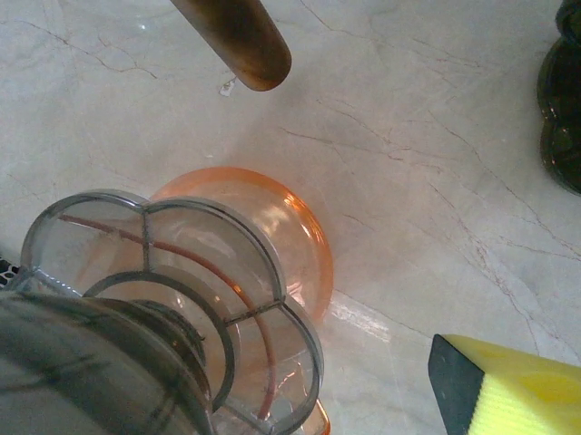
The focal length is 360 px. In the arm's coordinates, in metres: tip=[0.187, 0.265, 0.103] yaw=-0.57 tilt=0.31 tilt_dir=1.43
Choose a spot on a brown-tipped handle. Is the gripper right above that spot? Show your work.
Brown-tipped handle: pixel (237, 27)
Spot straight below the gripper: (294, 344)
Gap right in the picture ≈ -0.019 m
Gap up in the picture ≈ 0.089 m
Picture right, in the arm's axes = (cos(yaw), sin(yaw)) = (cos(-0.57), sin(-0.57)) = (0.842, -0.540)
Picture up, in the arm's axes = (-sin(yaw), cos(yaw)) = (0.540, 0.842)
Move = gap right · picture right + gap up · picture up = -0.019 · (0.842, -0.540) + 0.089 · (0.540, 0.842) = (0.032, 0.085) m
Goal = tip + move = (0.187, 0.265) + (0.032, 0.085) = (0.219, 0.350) m
Distance to move = √(0.032² + 0.085²) = 0.091 m
Lined up (within 0.02 m)? 0.091 ≥ 0.02, so no
